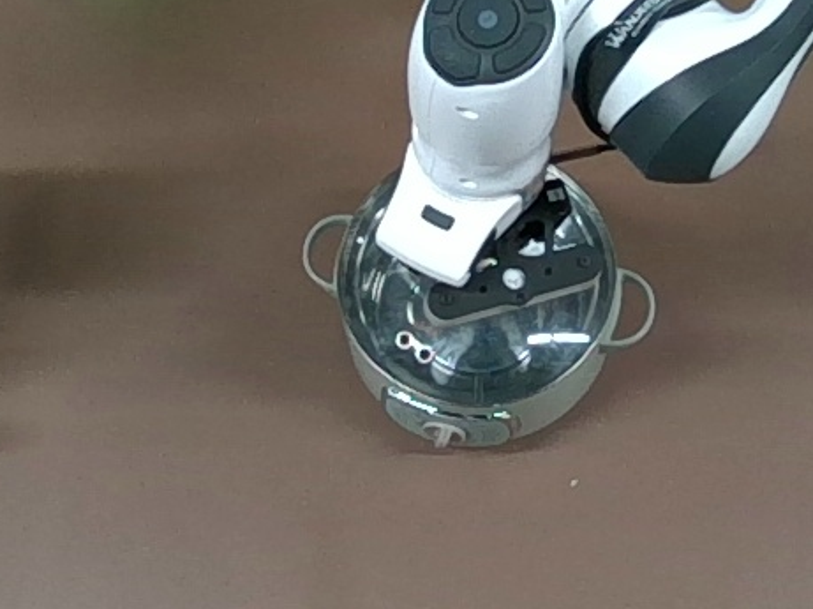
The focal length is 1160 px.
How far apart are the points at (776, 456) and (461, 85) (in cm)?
60.6
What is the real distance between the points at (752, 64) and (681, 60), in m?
0.04
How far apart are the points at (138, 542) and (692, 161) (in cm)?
66.1
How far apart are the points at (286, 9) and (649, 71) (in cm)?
71.3
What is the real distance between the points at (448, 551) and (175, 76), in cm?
57.6
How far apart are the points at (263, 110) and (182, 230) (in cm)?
15.5
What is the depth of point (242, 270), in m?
1.15
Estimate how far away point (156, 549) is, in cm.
105.4
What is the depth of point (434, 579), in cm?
104.1
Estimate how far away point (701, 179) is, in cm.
65.8
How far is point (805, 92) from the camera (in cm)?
120.6
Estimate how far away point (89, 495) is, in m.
1.07
